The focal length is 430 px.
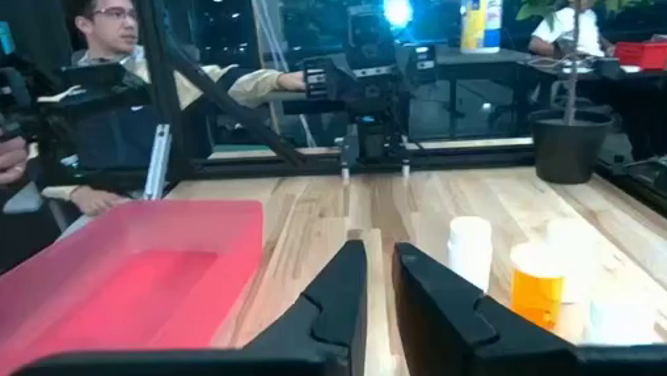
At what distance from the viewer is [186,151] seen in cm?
77.6

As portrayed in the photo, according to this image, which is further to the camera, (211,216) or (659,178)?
(659,178)

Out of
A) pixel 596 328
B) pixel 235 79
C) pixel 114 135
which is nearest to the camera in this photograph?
pixel 596 328

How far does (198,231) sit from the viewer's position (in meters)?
0.520

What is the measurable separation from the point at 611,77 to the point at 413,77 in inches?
84.53

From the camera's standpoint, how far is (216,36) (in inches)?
130.71

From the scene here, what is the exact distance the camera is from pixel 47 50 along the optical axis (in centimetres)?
204.8

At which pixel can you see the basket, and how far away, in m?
(114, 281), 0.485 m

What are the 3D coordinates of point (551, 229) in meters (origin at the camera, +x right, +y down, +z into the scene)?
(0.201, 0.039, 0.386)

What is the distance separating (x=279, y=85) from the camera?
4.096 feet

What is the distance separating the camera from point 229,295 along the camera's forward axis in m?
0.416

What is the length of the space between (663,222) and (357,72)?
43.9cm

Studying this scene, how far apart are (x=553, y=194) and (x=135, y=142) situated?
29.49 inches

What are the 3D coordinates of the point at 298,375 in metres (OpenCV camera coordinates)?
(-0.003, 0.016, 0.035)

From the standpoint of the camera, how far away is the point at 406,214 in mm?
600

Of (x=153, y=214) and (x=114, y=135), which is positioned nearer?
(x=153, y=214)

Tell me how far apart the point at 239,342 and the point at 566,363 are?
37.3cm

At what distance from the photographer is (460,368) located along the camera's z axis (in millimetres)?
62
